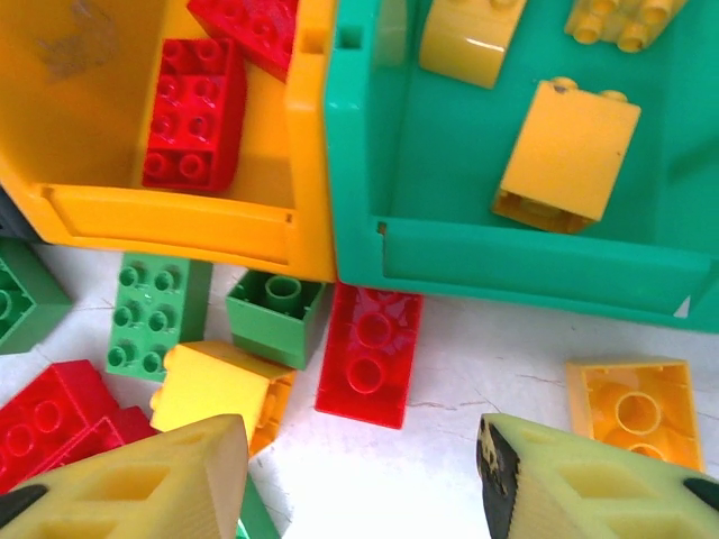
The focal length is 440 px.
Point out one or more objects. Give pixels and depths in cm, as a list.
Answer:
- yellow-orange brick [630,407]: 14.2 cm
- small green cube [276,318]: 15.5 cm
- orange bin [169,215]: 15.2 cm
- red two-stud brick [370,353]: 15.7 cm
- yellow brick [218,389]: 15.6 cm

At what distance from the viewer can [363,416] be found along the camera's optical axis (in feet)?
0.505

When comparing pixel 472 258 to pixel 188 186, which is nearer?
pixel 472 258

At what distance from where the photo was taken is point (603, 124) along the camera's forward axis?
136mm

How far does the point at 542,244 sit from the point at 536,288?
1.6 centimetres

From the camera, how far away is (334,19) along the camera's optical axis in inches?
4.30

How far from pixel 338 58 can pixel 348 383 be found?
105 millimetres

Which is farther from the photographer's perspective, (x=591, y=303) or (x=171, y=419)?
(x=171, y=419)

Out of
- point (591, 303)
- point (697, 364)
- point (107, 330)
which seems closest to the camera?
point (591, 303)

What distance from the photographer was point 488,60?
16.5cm

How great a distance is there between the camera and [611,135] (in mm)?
136

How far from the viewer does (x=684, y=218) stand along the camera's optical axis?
0.144m

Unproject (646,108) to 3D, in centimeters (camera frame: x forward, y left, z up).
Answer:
(16.5, -11.0, 6.1)

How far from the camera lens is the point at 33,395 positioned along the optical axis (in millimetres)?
181

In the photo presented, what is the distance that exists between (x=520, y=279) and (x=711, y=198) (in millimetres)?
62

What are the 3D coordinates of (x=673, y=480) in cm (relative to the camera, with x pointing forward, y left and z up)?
(6.3, -4.6, -3.0)

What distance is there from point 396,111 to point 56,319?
17.9cm

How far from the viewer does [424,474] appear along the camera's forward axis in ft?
0.557
